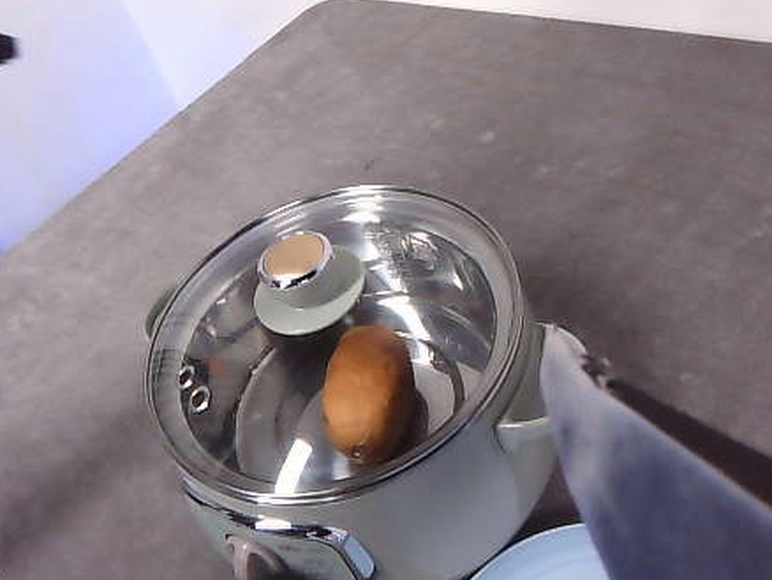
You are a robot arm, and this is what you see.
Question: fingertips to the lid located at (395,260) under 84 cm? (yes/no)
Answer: Yes

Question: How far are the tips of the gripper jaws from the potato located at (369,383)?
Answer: 35.8 cm

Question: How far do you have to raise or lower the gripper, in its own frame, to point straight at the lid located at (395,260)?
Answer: Down 16.0 cm

